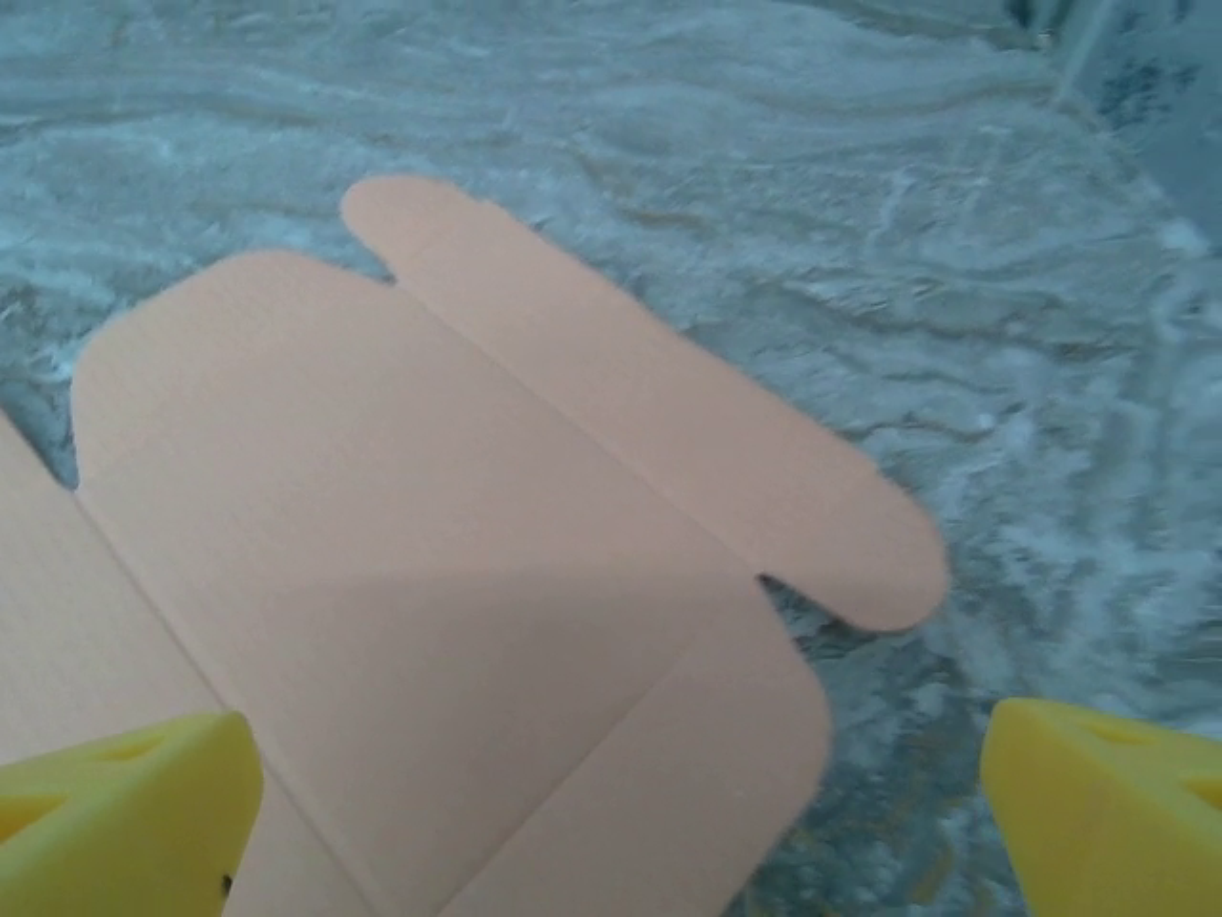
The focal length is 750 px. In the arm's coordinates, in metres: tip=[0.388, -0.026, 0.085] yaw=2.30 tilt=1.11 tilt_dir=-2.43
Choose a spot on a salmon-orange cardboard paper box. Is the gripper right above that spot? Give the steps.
Salmon-orange cardboard paper box: pixel (451, 520)
Where the gripper would land: (614, 848)
Gap right in the picture ≈ -0.040 m
Gap up in the picture ≈ 0.074 m
Picture right, in the arm's axes = (cos(yaw), sin(yaw)) = (cos(2.30), sin(2.30)) = (-0.666, 0.746)
Picture up, in the arm's axes = (-sin(yaw), cos(yaw)) = (-0.746, -0.666)
Move = gap right × picture right + gap up × picture up = -0.040 × (-0.666, 0.746) + 0.074 × (-0.746, -0.666) = (-0.029, -0.079) m
Goal = tip + move = (0.388, -0.026) + (-0.029, -0.079) = (0.359, -0.105) m
Length of the move = √((-0.029)² + (-0.079)²) = 0.084 m
Lined up (within 0.02 m)? 0.084 ≥ 0.02, so no
